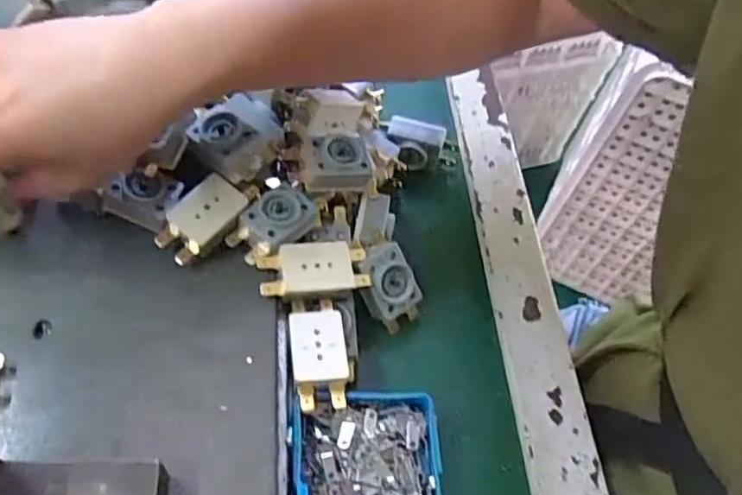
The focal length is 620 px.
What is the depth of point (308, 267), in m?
0.324
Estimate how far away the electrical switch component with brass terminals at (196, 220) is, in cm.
33.4
